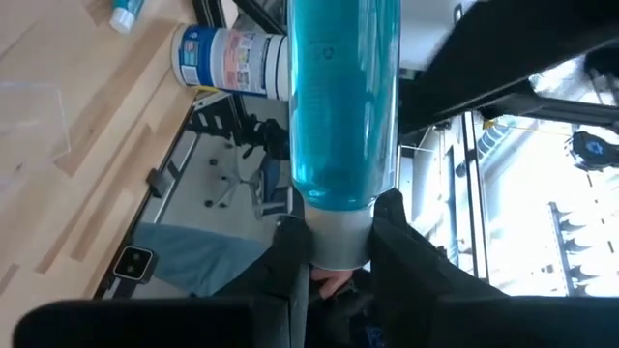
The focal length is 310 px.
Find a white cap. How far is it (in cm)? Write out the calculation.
Pixel: (338, 237)
Opposite edges: (312, 236), (366, 239)
Span in pixels = sqrt((366 - 312)^2 + (239 - 236)^2) = 54 px
Physical span: about 1.7 cm
Depth = focal length * physical span / span in pixels = 310 * 1.7 / 54 = 9.8 cm
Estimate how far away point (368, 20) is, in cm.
7.8
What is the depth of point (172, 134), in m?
0.557
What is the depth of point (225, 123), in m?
0.812
